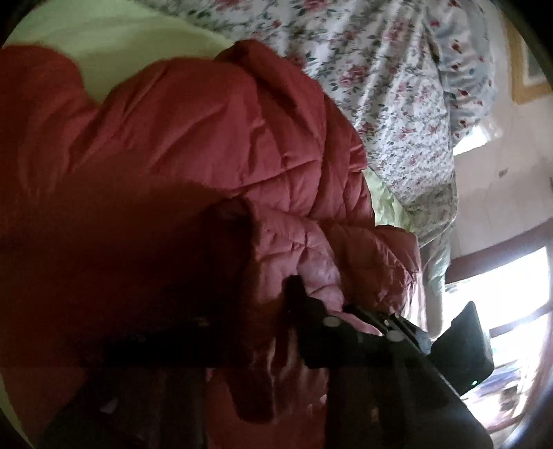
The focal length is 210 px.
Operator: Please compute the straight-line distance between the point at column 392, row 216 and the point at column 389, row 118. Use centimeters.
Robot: About 31.7cm.
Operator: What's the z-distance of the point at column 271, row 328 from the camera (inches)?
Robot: About 3.8in.
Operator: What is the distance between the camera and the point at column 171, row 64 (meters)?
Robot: About 0.084m.
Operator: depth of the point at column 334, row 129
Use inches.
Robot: About 8.6in.
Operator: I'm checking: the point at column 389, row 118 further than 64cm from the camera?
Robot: No.
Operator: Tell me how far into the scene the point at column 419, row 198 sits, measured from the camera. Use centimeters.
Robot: About 70.2cm.
